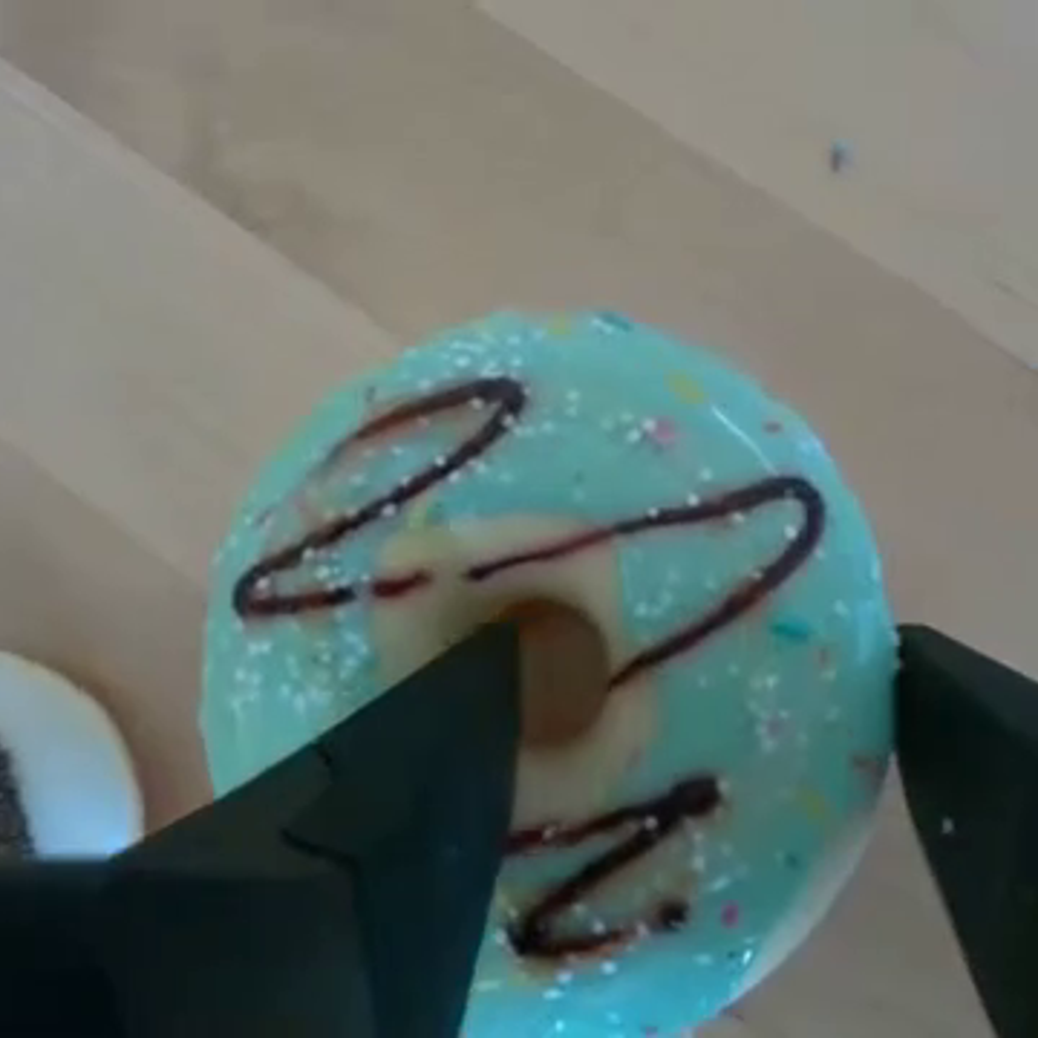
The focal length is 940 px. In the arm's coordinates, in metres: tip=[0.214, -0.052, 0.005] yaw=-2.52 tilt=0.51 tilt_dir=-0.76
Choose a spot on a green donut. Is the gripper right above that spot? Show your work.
Green donut: at (552, 693)
Where the gripper would land: (723, 680)
Error right in the image ≈ -0.016 m
Error up in the image ≈ -0.001 m
Image right, in the arm's axes = (cos(yaw), sin(yaw)) = (cos(-2.52), sin(-2.52)) = (-0.813, -0.582)
Image up, in the arm's axes = (-sin(yaw), cos(yaw)) = (0.582, -0.813)
Move = error right * image right + error up * image up = -0.016 * (-0.813, -0.582) + (-0.001) * (0.582, -0.813) = (0.012, 0.010) m
New position = tip + move = (0.214, -0.052) + (0.012, 0.010) = (0.226, -0.042) m
Distance to move = sqrt(0.012^2 + 0.010^2) = 0.016 m
Lined up (within 0.02 m)? 0.016 < 0.02, so yes
